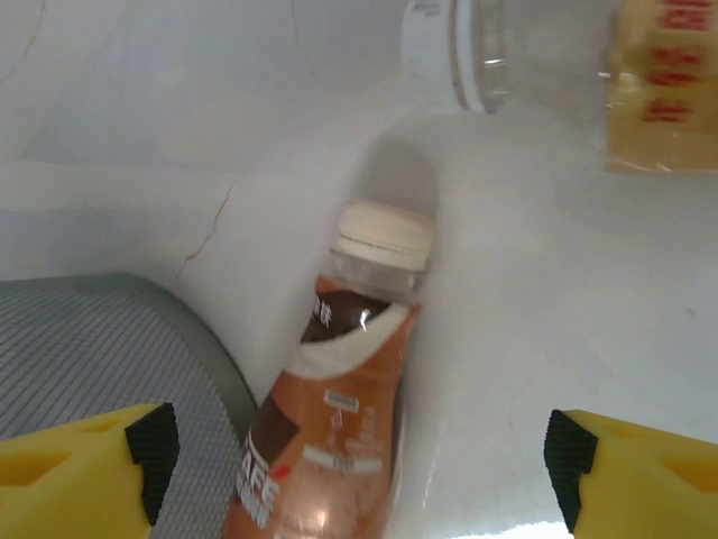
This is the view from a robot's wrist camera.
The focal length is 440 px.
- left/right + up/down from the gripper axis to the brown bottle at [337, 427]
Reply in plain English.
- Move the gripper 8 mm to the left and 34 mm down.
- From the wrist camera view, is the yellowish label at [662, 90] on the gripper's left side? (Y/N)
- N.
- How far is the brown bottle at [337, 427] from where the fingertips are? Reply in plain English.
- Roughly 47 mm.
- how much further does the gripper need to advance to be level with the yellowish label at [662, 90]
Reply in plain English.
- Around 14 mm to go.
